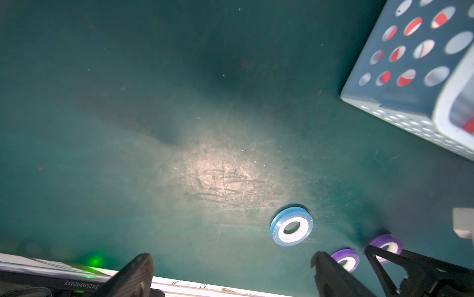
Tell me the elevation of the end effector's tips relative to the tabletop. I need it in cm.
8.3cm

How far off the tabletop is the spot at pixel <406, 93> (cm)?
5.8cm

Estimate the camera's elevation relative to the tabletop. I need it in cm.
14.6cm

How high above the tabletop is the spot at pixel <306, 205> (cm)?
0.0cm

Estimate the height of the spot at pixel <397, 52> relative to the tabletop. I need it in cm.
3.6cm

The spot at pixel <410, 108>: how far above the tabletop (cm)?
6.5cm

